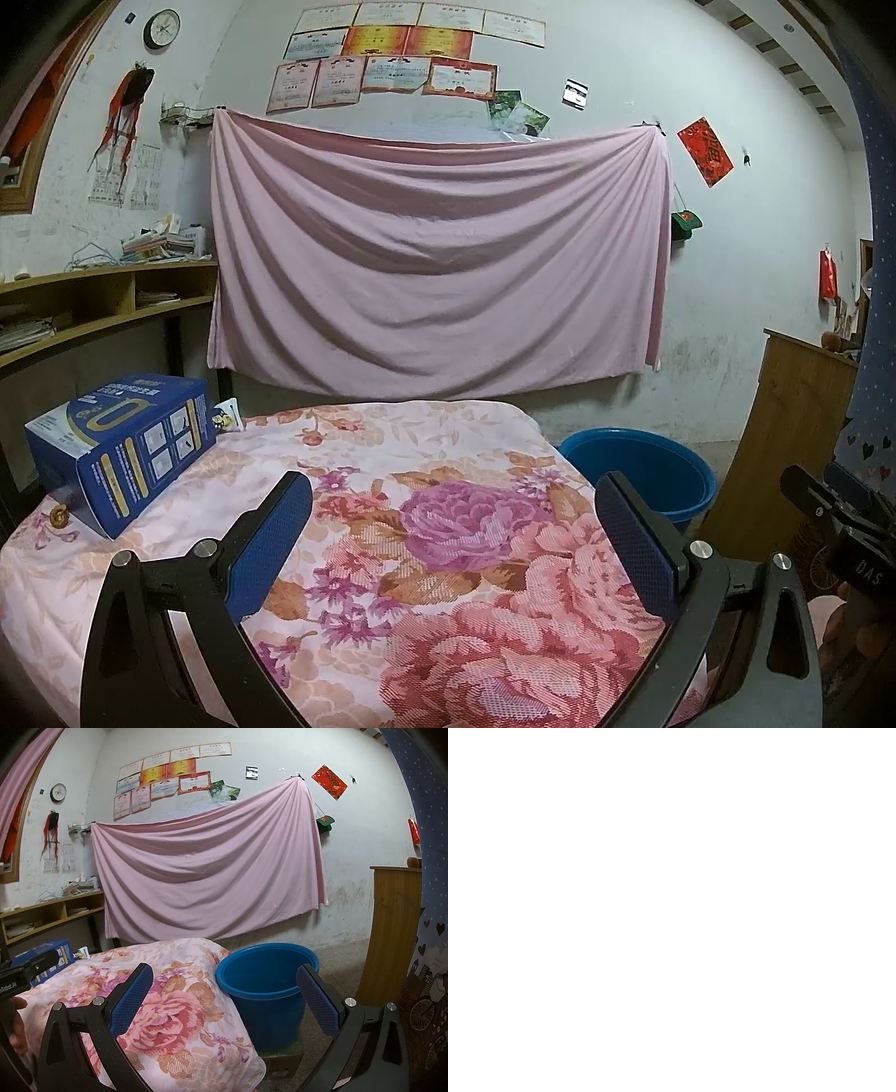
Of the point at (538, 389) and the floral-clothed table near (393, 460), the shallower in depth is the floral-clothed table near (393, 460).
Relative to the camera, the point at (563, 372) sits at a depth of 128 cm.
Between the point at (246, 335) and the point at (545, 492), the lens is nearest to the point at (545, 492).
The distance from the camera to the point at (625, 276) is 119 cm.
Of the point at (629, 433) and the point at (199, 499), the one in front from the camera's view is the point at (199, 499).
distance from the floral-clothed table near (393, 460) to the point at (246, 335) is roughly 102 cm
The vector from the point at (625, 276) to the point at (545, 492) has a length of 118 cm.
